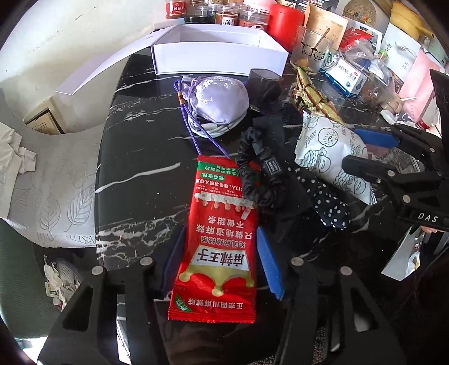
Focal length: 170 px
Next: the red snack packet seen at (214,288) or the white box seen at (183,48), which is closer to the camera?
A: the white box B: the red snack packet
B
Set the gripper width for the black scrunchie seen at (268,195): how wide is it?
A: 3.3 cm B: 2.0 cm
A
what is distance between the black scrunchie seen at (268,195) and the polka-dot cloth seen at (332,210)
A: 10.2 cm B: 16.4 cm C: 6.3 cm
C
